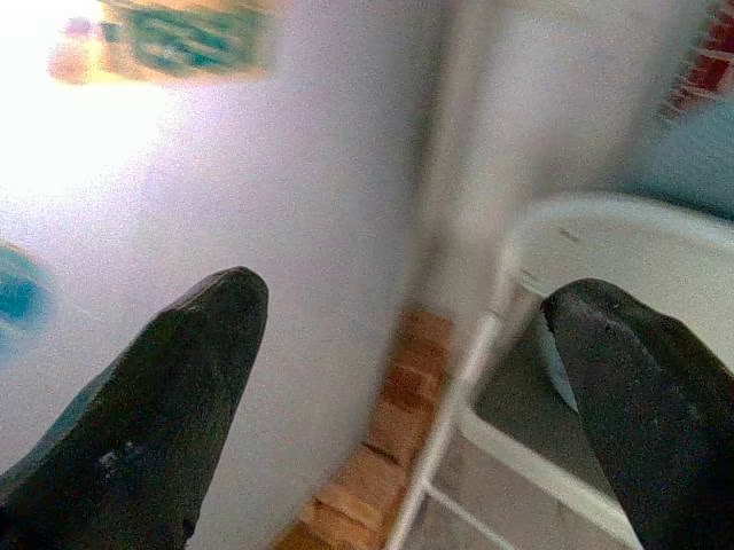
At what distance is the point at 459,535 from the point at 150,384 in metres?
0.956

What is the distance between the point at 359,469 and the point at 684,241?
600mm

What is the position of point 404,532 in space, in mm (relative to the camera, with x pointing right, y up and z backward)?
(69, -451, -796)

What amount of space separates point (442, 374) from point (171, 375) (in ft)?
2.969

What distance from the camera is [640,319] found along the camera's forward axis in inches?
3.00

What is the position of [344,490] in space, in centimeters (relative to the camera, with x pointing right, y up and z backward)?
(-3.2, -34.3, -72.3)

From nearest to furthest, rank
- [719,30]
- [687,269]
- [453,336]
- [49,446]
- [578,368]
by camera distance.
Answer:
[49,446] → [578,368] → [687,269] → [719,30] → [453,336]

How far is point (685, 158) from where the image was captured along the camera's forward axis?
0.328 meters

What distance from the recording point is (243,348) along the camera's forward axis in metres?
0.091

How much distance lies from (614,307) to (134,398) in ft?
0.259

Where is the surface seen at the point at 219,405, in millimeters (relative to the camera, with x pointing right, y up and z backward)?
(-25, -23, -80)

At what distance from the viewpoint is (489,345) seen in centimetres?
58.2

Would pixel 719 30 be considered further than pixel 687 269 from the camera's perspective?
Yes

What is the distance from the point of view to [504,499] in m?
0.931

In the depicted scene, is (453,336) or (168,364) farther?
(453,336)

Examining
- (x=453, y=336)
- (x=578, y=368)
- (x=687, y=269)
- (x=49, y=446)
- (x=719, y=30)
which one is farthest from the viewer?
(x=453, y=336)

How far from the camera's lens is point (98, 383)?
0.064m

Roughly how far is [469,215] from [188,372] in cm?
92.1

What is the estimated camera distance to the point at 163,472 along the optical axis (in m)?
0.063

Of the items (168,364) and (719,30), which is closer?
(168,364)

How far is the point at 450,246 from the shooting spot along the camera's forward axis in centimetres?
99.3

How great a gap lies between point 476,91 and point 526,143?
140mm

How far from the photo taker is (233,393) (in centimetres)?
8.7
